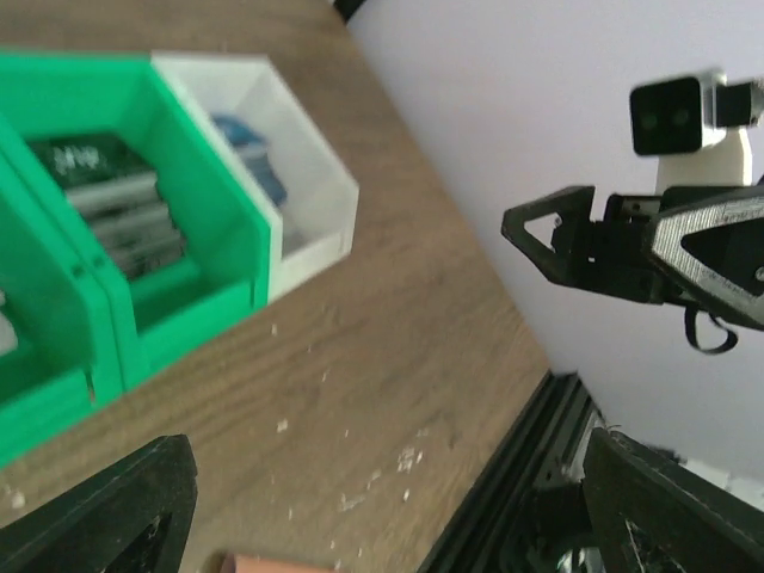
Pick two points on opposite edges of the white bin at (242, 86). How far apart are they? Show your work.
True size ≈ 18.9 cm
Edge pixels: (221, 55), (326, 267)
Size in the image = √((326 − 221)² + (267 − 55)²) = 237 px
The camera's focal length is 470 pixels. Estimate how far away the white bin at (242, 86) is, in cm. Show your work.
Depth = focal length × true size / size in the image = 470 × 18.9 / 237 = 37.5 cm
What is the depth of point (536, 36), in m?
0.68
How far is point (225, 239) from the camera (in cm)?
33.2
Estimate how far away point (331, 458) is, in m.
0.37
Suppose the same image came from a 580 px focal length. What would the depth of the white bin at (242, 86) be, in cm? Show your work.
Depth = focal length × true size / size in the image = 580 × 18.9 / 237 = 46.3 cm
